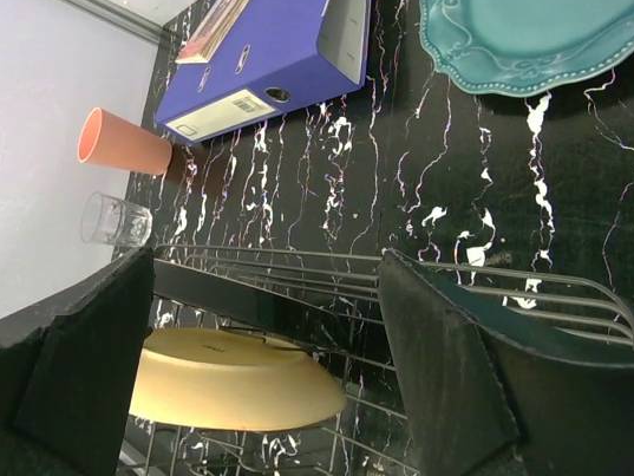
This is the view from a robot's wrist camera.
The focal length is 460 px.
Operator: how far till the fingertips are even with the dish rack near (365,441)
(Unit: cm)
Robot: 0.5
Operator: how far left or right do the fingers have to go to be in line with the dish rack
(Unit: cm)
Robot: right by 8.0
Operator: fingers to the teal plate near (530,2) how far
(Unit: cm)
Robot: 31.6
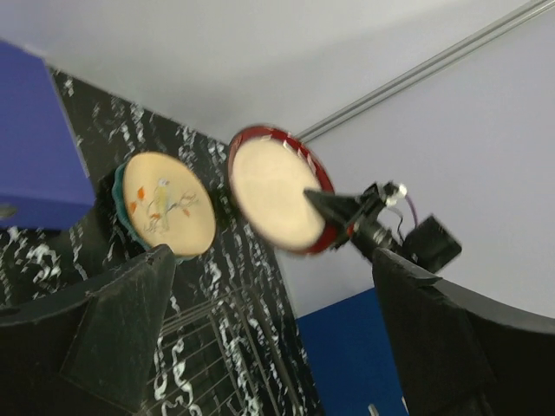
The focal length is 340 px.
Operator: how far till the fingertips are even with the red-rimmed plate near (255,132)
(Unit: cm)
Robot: 30.2
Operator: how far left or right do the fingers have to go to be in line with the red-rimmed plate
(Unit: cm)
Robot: left by 3.2
